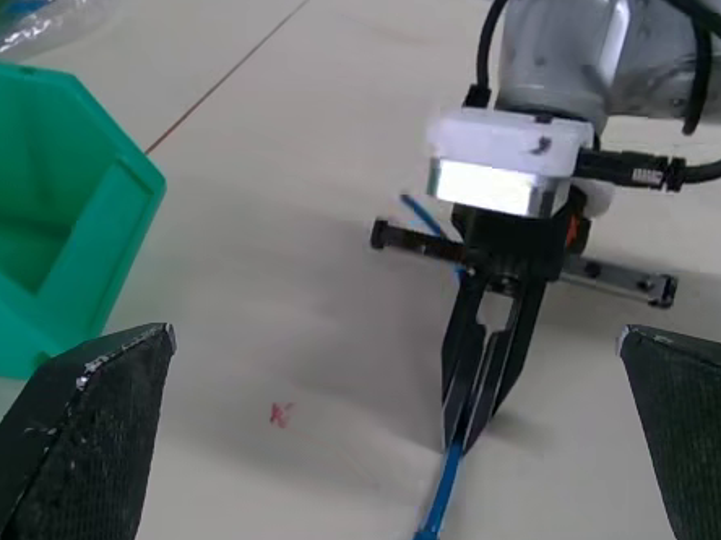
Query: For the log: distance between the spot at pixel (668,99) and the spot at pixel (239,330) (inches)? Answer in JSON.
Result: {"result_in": 7.9}
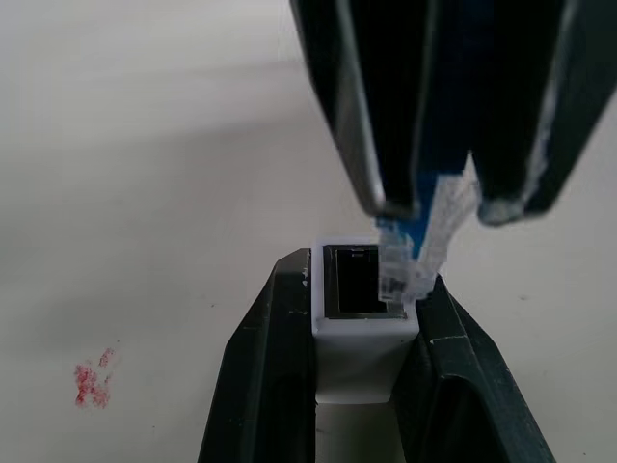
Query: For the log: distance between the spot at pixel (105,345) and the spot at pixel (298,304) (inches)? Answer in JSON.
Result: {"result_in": 2.6}
